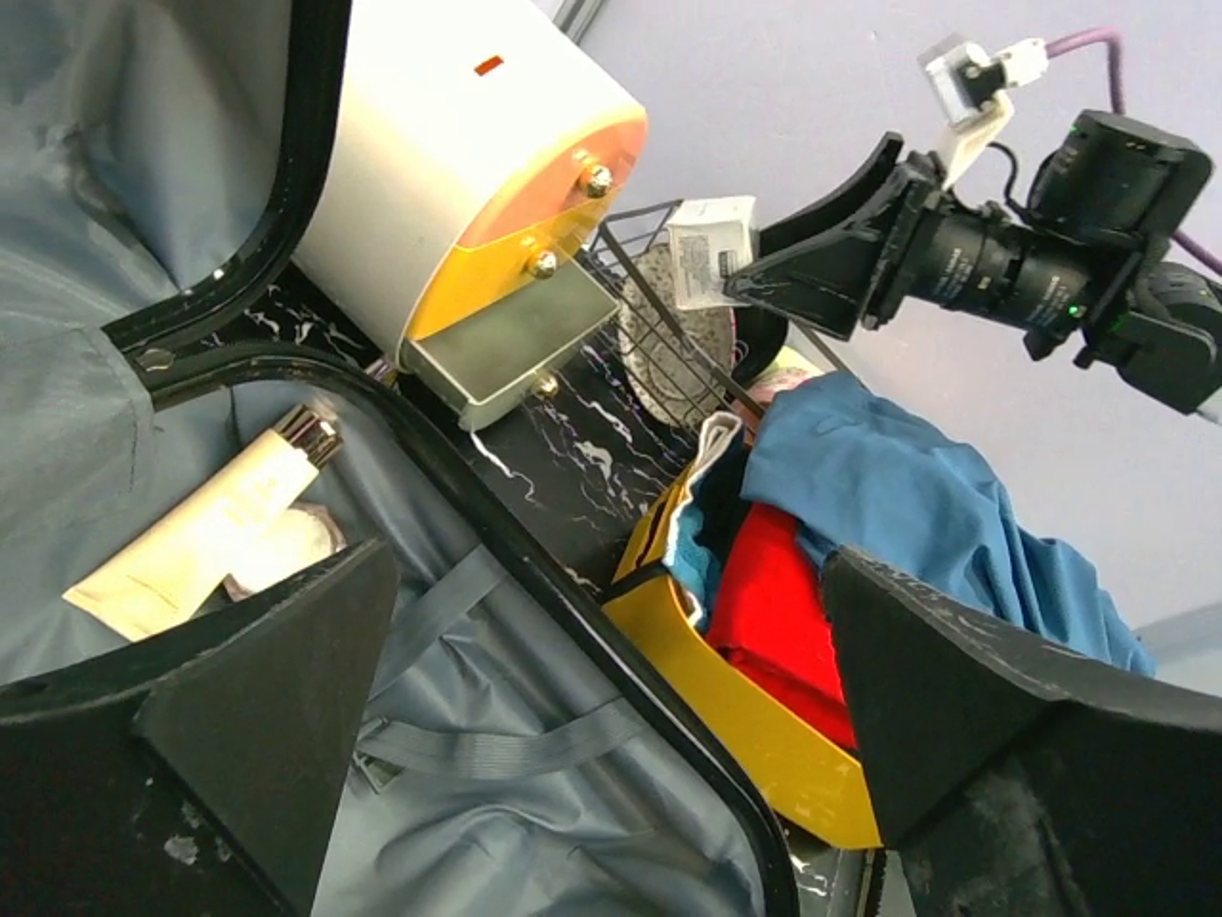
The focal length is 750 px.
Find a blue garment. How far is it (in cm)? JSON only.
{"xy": [867, 476], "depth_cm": 46.1}
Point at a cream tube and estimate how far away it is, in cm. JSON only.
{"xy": [155, 583], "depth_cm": 36.8}
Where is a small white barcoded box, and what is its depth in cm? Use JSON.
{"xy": [715, 237], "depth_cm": 44.5}
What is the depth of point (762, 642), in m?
0.432
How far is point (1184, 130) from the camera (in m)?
0.657
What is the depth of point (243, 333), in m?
0.519
